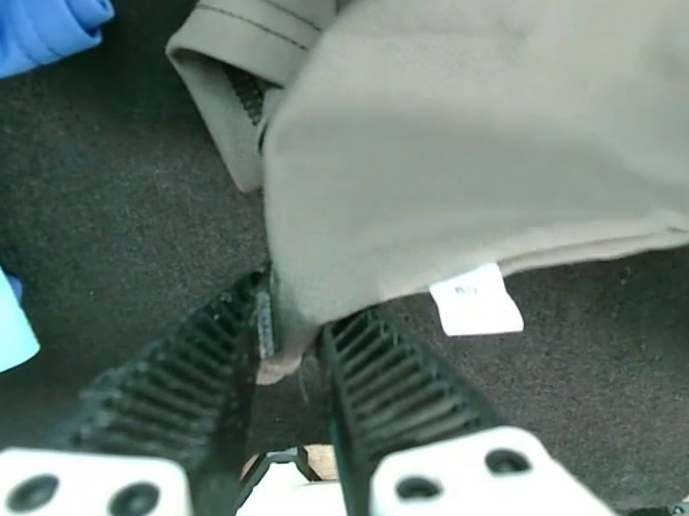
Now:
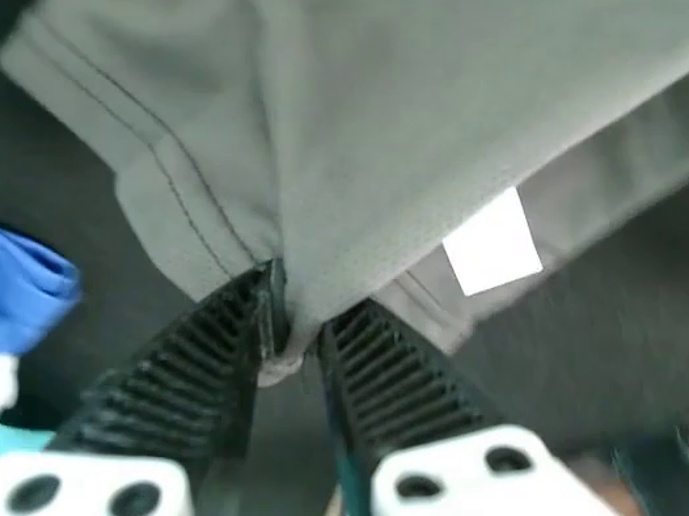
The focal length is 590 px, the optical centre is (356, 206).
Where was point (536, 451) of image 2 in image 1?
on the gripper
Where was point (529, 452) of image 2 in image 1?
on the gripper
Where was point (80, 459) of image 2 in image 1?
on the gripper
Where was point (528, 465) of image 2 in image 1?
on the gripper
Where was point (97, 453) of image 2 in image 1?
on the gripper
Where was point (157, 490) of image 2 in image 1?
on the gripper
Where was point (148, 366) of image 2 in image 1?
on the gripper
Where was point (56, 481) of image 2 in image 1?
on the gripper
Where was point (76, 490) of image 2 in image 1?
on the gripper
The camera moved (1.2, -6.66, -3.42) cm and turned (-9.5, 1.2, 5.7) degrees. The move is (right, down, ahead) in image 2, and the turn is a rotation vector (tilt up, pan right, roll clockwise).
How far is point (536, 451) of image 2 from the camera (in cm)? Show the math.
In image 1: it moves with the camera, so can't triangulate
Depth ≈ 7.8 cm
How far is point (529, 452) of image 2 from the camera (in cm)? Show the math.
In image 1: it moves with the camera, so can't triangulate
Depth ≈ 7.8 cm
